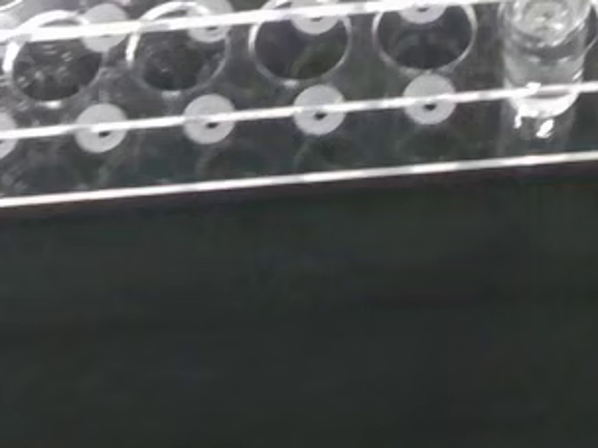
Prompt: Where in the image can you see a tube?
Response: (559,28)

